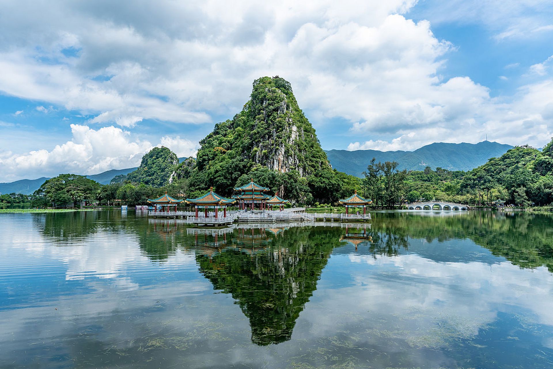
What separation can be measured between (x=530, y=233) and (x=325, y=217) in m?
22.4

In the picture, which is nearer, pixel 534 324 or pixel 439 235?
pixel 534 324

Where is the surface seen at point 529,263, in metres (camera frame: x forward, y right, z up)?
(16.17, 13.67, -4.27)

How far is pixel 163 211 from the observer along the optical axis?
5188 cm

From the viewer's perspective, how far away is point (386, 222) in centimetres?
4225

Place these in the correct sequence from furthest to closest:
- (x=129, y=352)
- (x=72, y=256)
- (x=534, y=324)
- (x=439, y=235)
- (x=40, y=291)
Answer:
(x=439, y=235) > (x=72, y=256) > (x=40, y=291) > (x=534, y=324) > (x=129, y=352)

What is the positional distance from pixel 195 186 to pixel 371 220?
143 feet

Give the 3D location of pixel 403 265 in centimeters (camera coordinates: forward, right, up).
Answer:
(1579, 671, -426)

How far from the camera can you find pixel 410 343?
24.3 feet

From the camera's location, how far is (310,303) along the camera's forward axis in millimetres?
9945

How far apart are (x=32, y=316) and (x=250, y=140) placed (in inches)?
2528

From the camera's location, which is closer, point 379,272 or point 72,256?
point 379,272

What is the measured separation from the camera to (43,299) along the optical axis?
10.3 meters

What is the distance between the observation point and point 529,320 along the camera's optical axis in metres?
8.88

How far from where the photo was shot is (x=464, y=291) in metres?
11.4

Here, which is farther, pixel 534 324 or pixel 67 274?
pixel 67 274

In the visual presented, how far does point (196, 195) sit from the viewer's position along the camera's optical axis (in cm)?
6372

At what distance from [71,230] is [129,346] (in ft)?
95.4

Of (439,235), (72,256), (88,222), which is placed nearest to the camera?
(72,256)

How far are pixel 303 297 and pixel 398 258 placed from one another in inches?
370

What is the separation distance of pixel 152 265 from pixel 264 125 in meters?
59.2

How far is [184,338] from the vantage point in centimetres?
754

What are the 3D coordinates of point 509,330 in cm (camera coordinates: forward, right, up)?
(820, 637, -400)
